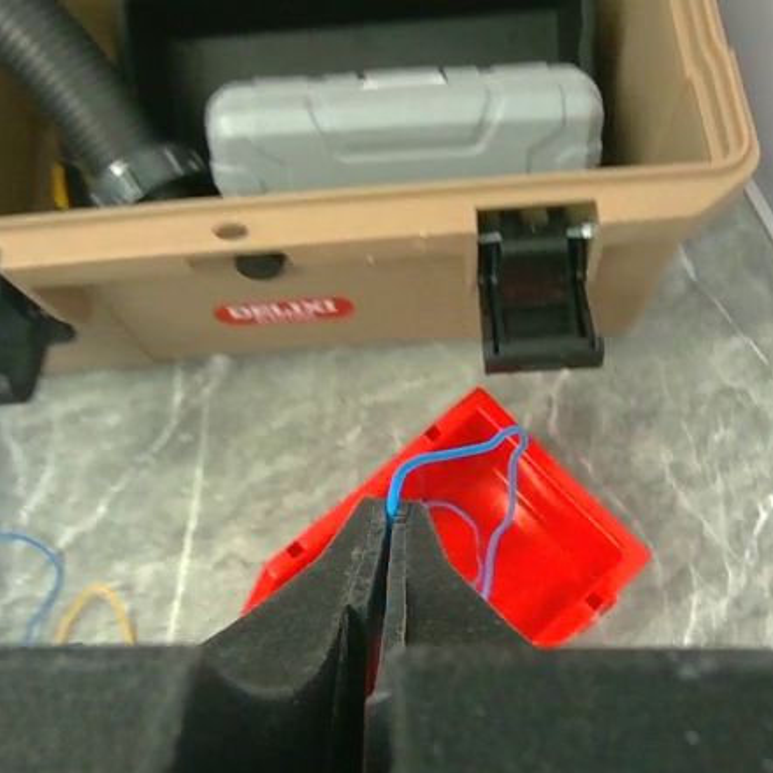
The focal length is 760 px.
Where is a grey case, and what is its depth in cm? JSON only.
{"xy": [399, 115], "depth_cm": 37.2}
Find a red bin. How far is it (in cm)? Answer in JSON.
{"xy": [540, 529], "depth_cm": 43.7}
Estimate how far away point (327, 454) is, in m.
0.467
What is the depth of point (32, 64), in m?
0.378
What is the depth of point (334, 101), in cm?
37.3
